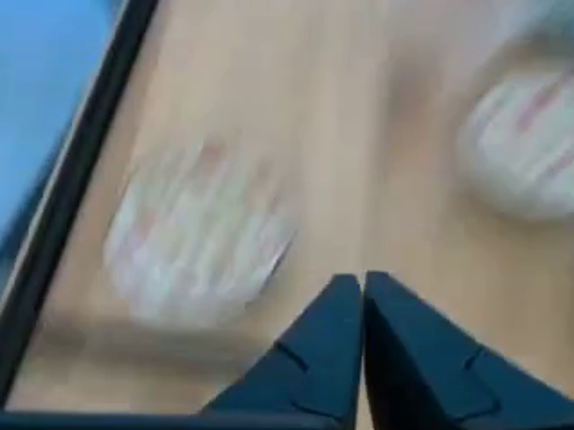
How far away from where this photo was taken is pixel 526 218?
47.4 centimetres

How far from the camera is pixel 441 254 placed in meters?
0.47

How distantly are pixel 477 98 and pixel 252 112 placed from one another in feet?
0.68

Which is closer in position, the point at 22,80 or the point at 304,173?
the point at 304,173

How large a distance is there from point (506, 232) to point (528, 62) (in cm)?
17.8

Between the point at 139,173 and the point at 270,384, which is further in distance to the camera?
the point at 139,173

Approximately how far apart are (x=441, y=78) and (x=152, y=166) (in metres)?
0.28

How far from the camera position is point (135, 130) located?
0.51 meters

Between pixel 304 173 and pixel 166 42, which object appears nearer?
pixel 304 173

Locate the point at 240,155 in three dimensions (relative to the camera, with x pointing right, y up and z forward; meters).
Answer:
(-0.039, 0.050, 0.487)

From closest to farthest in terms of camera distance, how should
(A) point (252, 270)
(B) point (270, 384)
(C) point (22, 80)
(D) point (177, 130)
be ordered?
(B) point (270, 384), (A) point (252, 270), (D) point (177, 130), (C) point (22, 80)

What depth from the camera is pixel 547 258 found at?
1.507ft

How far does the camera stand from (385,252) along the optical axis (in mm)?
471

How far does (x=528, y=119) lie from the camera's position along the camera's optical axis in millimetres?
477

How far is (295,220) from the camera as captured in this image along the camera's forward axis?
0.46m

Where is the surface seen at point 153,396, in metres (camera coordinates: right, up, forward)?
(-0.095, -0.130, 0.425)

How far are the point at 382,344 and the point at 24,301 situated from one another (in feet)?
1.48

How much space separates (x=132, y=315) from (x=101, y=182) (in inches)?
4.82

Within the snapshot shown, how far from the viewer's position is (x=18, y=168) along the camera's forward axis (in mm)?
1505

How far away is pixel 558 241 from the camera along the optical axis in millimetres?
465

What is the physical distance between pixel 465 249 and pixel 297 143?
0.16 metres

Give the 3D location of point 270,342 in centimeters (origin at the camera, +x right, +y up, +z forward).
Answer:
(-1.1, -9.3, 42.7)

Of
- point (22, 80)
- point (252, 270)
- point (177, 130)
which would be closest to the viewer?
point (252, 270)
